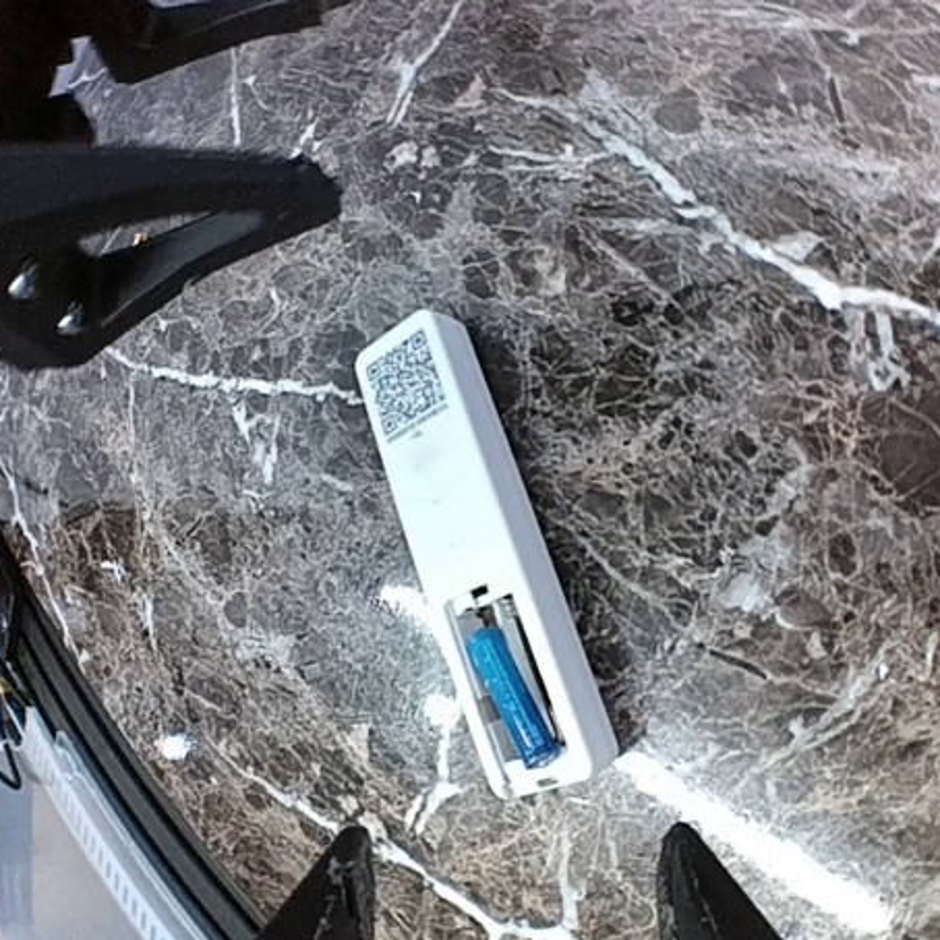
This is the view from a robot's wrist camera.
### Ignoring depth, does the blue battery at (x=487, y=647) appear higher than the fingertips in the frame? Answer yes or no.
Yes

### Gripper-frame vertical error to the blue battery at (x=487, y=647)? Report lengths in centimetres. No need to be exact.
down: 4

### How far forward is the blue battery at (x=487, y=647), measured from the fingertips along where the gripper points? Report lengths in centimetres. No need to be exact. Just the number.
10

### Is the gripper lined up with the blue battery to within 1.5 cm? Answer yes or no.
No

